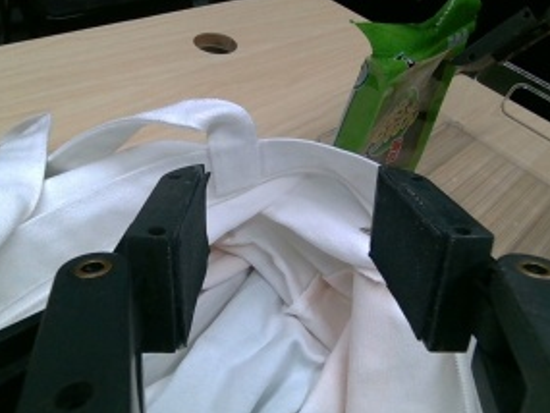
Operator: Depth estimate for the white cloth bag at (261, 354), please.
[1] 22 cm
[2] 13 cm
Robot: [1] 22 cm
Operator: Depth estimate for the spot at (496, 97), please.
[1] 70 cm
[2] 49 cm
Robot: [2] 49 cm
Operator: Depth estimate for the spot at (49, 64), please.
[1] 25 cm
[2] 38 cm
Robot: [2] 38 cm
Operator: Depth estimate for the spot at (431, 22), please.
[1] 24 cm
[2] 17 cm
Robot: [1] 24 cm
